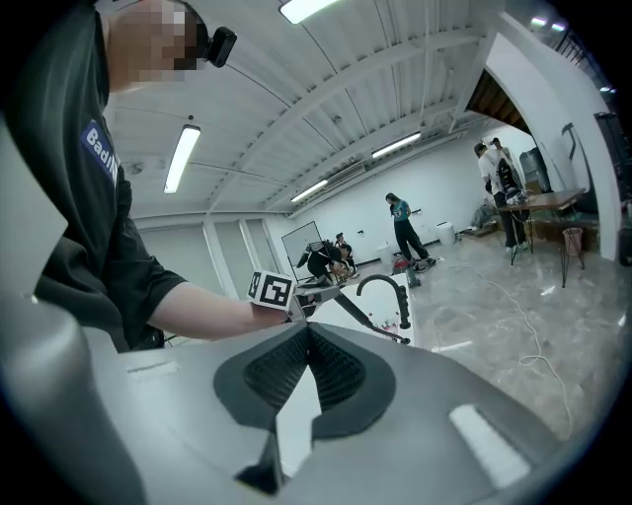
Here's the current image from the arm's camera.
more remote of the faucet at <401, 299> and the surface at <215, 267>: The surface at <215, 267>.
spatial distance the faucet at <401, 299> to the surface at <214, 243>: 3.79 metres.
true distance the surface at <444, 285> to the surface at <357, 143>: 3.16 metres.
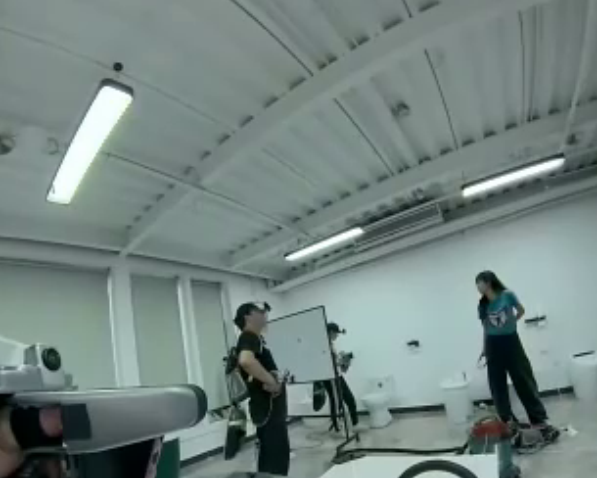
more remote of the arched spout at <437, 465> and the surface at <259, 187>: The surface at <259, 187>.
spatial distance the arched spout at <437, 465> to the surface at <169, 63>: 2.29 metres.
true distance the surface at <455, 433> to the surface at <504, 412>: 0.67 metres.
